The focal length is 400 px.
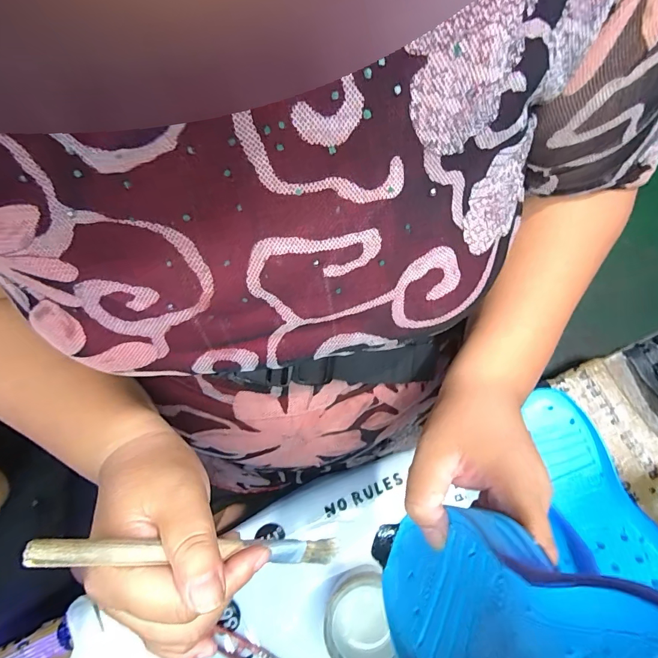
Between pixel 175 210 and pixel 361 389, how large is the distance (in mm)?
183

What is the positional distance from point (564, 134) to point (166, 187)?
208mm

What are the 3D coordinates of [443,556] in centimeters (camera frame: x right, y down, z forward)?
(6.3, 12.4, 20.6)

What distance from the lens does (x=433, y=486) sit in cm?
21.1

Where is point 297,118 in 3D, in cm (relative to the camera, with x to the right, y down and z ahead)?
(-1.1, -7.8, 16.0)

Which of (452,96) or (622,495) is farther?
(622,495)

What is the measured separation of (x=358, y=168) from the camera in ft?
0.552

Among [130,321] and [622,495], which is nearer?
[130,321]

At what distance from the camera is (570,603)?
0.374 ft

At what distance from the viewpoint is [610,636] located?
96mm

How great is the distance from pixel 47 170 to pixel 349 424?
0.236 meters

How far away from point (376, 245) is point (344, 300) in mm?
34

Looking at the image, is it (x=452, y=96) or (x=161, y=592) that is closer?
(x=452, y=96)

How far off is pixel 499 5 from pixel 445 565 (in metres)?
0.240

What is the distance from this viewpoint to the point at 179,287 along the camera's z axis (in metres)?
0.197

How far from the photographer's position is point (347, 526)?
0.411 meters

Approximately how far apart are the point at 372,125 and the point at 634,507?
1.281 ft

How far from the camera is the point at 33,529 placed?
0.551m

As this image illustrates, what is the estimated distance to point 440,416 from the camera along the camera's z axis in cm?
23.8

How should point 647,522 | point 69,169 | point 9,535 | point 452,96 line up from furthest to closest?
point 9,535, point 647,522, point 69,169, point 452,96

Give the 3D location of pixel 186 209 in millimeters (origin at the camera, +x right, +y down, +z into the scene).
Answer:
(-58, -49, 178)

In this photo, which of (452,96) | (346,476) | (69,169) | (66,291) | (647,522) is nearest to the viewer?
(452,96)

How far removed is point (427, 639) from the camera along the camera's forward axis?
18.6 cm
